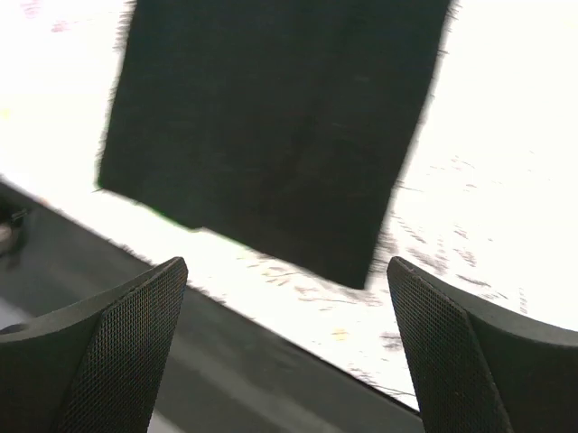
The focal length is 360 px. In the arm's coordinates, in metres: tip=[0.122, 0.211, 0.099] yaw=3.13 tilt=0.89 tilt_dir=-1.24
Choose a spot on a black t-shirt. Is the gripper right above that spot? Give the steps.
Black t-shirt: at (264, 116)
Spot straight below the gripper: (340, 244)
Error right in the image ≈ -0.053 m
Error up in the image ≈ 0.085 m
Image right, in the arm's axes = (cos(yaw), sin(yaw)) = (cos(3.13), sin(3.13)) = (-1.000, 0.012)
Image up, in the arm's axes = (-sin(yaw), cos(yaw)) = (-0.012, -1.000)
Move = error right · image right + error up · image up = -0.053 · (-1.000, 0.012) + 0.085 · (-0.012, -1.000) = (0.052, -0.086) m
Goal = tip + move = (0.122, 0.211) + (0.052, -0.086) = (0.174, 0.125) m
Distance to move = √(0.052² + (-0.086)²) = 0.100 m
Lined up (within 0.02 m)? 0.100 ≥ 0.02, so no
